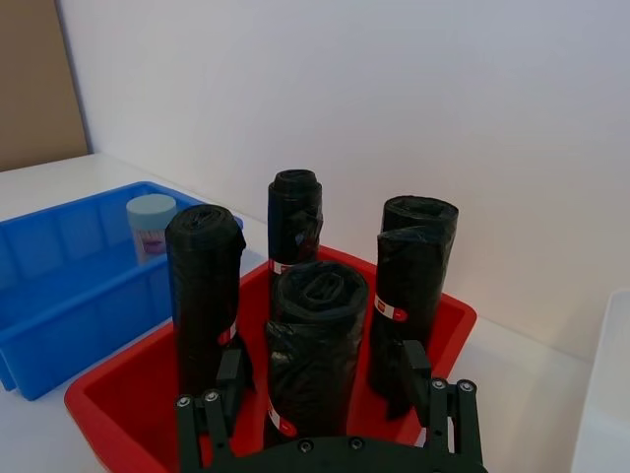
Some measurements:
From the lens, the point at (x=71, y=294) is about 394 mm away.
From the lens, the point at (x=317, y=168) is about 465 mm away.
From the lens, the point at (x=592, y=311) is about 343 mm away.
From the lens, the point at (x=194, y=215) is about 214 mm away.
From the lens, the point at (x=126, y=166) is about 706 mm away.
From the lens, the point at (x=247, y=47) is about 459 mm away.
